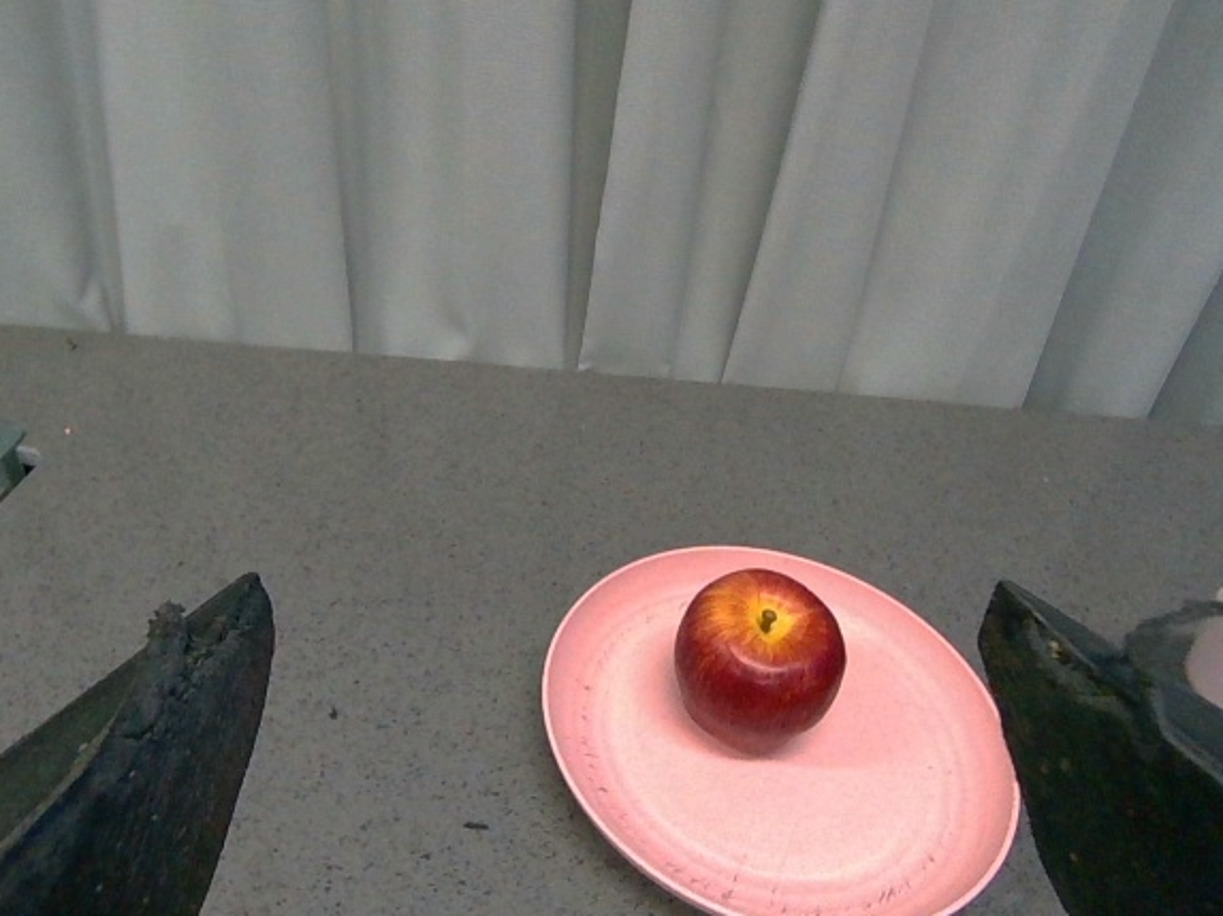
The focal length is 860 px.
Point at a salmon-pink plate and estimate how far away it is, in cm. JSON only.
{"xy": [863, 833], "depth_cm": 38.0}
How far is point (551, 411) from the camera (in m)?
0.69
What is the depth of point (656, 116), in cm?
61.5
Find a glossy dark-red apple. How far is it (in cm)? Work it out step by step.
Pixel: (758, 639)
Edge pixels: (694, 597), (817, 721)
Span in pixels = √((817 - 694)² + (721 - 597)²) = 175 px
Physical span ≈ 7.7 cm
Distance = focal length × physical span / span in pixels = 860 × 7.7 / 175 = 37.8 cm
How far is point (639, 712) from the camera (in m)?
0.43
